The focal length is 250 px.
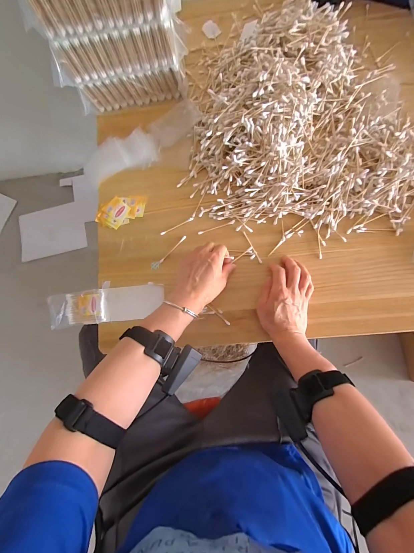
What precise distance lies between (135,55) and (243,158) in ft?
0.87

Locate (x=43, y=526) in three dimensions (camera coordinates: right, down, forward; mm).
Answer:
(-121, 185, 182)

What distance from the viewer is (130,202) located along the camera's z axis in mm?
503

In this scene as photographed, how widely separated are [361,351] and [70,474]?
96.4 cm

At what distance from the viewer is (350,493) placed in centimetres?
24.9

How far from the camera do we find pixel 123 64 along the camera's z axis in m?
0.45

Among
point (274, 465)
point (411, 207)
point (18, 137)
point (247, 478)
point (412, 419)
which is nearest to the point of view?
point (247, 478)

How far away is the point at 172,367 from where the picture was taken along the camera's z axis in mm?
338

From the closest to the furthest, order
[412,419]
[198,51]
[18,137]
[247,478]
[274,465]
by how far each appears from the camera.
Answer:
[247,478] → [274,465] → [198,51] → [412,419] → [18,137]

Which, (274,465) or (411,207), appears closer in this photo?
(274,465)

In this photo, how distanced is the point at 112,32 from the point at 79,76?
0.10m

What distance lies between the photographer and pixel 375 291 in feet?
1.43

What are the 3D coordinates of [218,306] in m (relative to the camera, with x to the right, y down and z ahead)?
(0.021, 0.055, 0.453)

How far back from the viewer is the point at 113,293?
47.7 centimetres

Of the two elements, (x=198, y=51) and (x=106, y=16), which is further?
(x=198, y=51)

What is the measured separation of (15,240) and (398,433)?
1.75 m

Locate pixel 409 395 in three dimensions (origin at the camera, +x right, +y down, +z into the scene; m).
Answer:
(0.716, 0.420, 0.866)

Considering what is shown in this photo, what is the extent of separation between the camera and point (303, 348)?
1.203 ft

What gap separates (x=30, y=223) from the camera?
111.7 cm

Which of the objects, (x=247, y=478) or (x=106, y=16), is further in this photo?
(x=106, y=16)

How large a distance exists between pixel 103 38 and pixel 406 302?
678 millimetres

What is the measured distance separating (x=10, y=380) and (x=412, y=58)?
66.76 inches

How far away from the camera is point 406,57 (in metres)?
0.50
